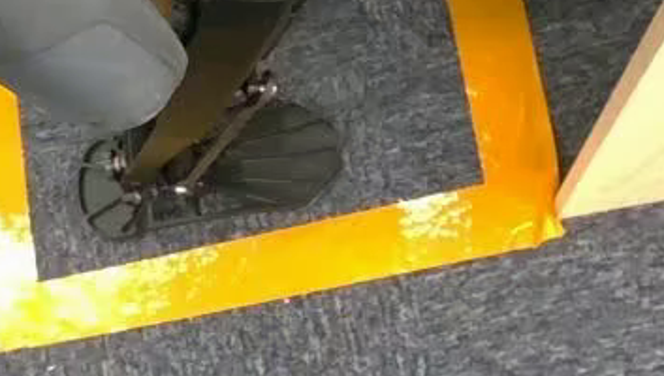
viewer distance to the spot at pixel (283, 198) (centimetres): 71
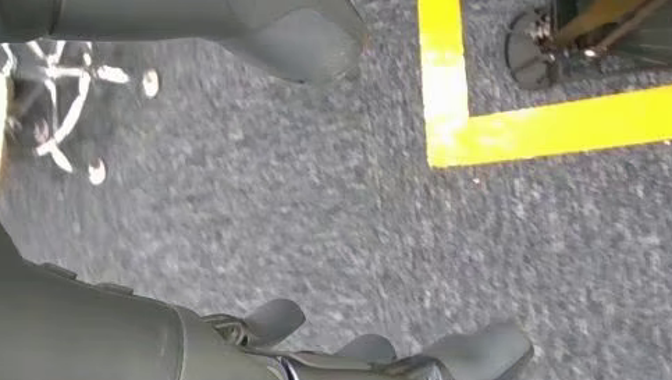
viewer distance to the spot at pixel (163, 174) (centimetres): 107
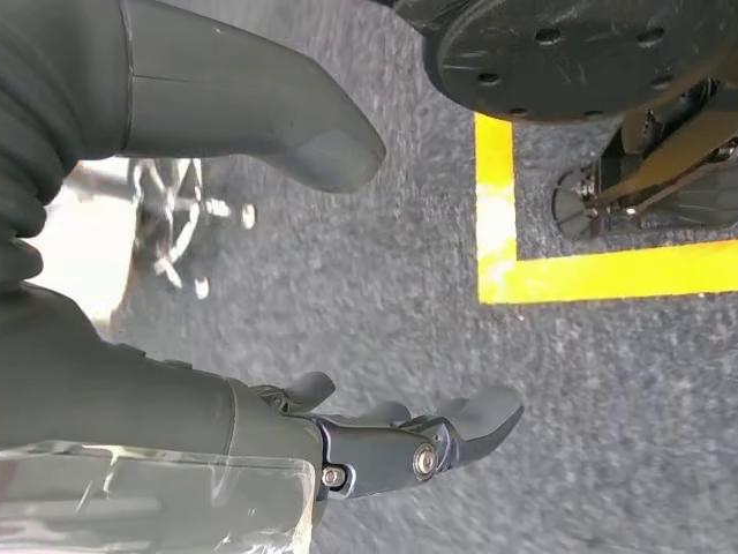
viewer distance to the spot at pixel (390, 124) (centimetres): 90
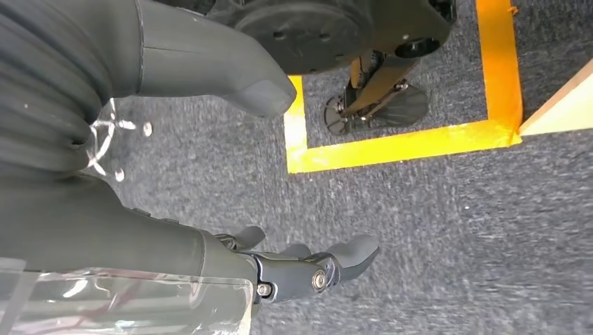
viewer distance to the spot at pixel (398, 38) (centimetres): 32
